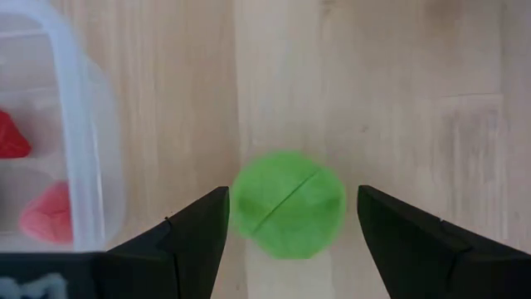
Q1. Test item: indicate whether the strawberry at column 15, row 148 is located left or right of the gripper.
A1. Left

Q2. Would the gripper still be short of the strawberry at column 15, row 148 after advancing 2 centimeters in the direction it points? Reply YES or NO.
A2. YES

